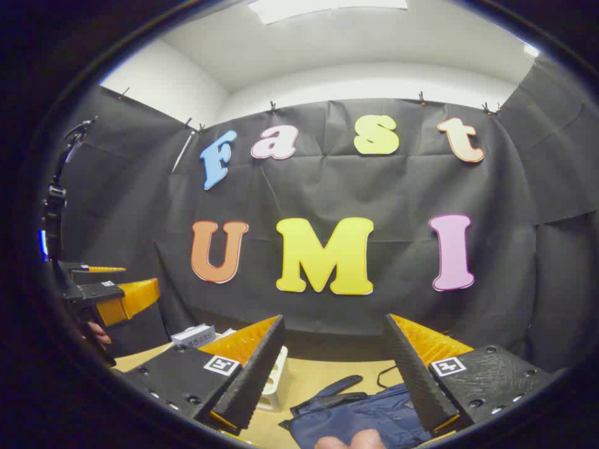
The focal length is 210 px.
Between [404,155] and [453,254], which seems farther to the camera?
[404,155]

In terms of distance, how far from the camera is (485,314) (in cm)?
45.0

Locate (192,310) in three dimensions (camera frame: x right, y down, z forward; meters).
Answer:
(-0.542, 0.446, 0.814)

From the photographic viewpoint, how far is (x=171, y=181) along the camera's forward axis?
1.072m

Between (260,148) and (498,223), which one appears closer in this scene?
(498,223)

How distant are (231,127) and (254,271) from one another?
3.059 feet

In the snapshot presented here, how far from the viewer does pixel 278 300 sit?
72.2cm

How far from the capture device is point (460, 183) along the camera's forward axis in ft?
1.976

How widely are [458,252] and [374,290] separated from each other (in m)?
0.339

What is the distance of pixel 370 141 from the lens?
2.524 feet

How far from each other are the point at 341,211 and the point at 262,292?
0.460 meters

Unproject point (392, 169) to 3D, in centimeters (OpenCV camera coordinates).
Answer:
(34.5, -25.1, 70.9)

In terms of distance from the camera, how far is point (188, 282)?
85.2cm

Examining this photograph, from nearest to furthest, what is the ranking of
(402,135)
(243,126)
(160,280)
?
(402,135), (160,280), (243,126)

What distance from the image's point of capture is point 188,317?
82.0cm

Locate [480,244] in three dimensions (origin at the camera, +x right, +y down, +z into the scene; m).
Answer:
(0.642, 0.061, 0.522)

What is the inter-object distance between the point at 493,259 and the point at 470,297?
0.189m

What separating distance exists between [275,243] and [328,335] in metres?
0.438

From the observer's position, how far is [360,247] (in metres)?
0.680

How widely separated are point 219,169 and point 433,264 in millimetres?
1051

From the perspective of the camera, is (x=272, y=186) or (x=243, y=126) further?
(x=243, y=126)

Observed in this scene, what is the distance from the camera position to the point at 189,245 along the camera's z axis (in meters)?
0.897

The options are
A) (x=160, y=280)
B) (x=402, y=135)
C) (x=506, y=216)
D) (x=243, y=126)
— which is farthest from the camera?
(x=243, y=126)
